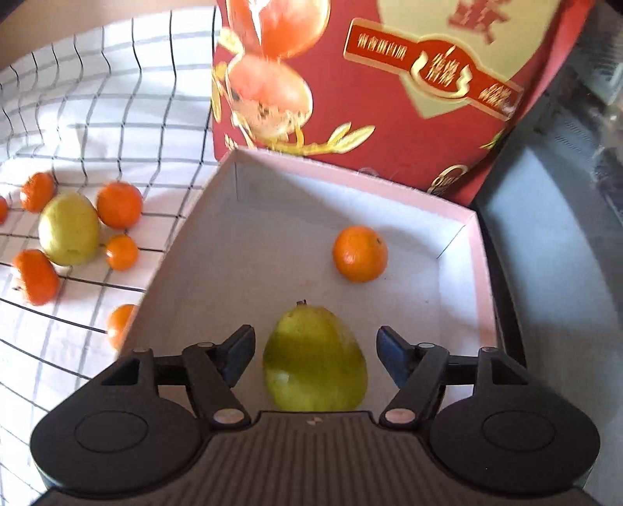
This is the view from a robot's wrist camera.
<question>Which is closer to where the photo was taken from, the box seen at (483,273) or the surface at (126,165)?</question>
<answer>The box seen at (483,273)</answer>
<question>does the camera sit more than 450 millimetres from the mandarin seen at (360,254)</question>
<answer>No</answer>
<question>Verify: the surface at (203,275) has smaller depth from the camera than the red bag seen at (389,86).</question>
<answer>No</answer>
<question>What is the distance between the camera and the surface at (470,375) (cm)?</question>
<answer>8.0 centimetres</answer>
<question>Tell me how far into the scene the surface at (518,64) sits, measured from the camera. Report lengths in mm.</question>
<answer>113 millimetres</answer>
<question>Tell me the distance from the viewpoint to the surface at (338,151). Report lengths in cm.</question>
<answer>19.8 centimetres</answer>
